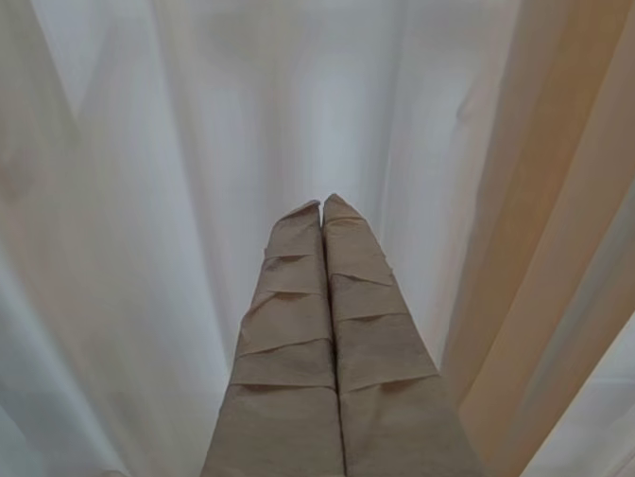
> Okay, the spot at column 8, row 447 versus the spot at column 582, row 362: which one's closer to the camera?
The spot at column 582, row 362.
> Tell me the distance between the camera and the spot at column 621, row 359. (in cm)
76.2 centimetres.
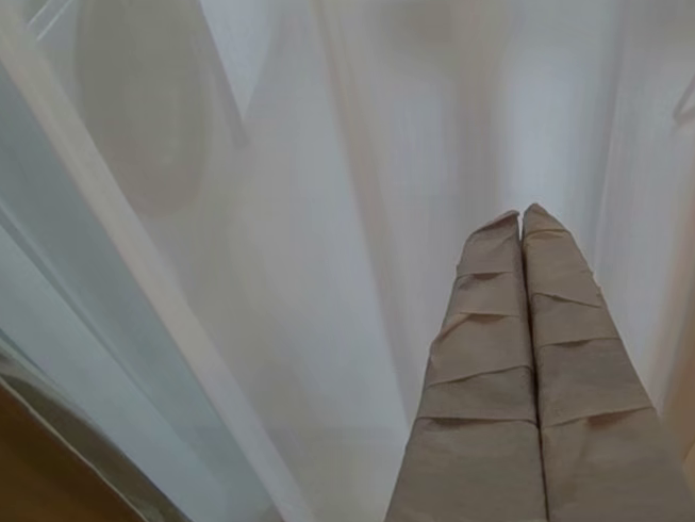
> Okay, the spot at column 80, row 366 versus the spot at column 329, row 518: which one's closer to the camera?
The spot at column 80, row 366.
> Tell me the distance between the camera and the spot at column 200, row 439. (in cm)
98.8 centimetres.
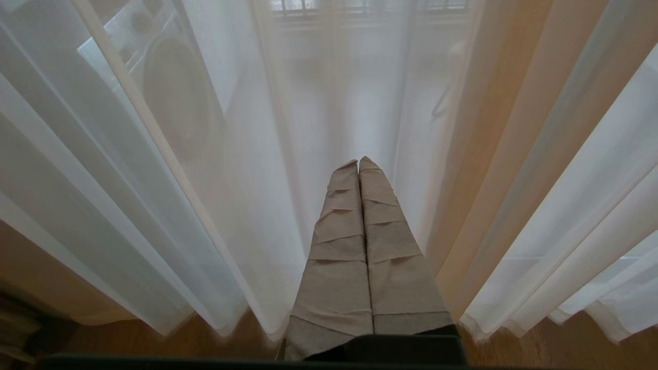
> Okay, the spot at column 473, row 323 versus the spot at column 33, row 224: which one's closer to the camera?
The spot at column 33, row 224.
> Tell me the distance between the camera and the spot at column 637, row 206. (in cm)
60.4 centimetres.
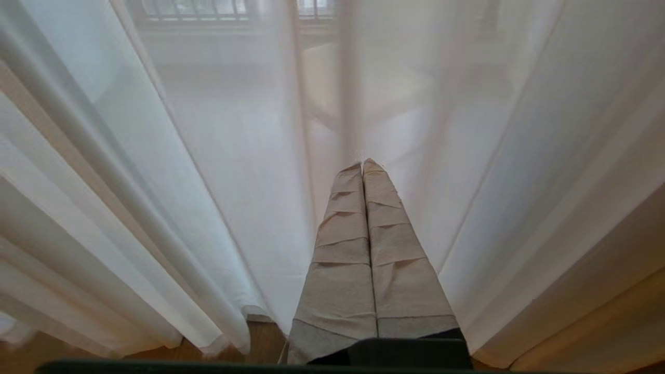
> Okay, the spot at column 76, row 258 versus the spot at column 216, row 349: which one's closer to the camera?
The spot at column 76, row 258.
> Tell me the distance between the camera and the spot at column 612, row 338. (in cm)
59.1 centimetres.
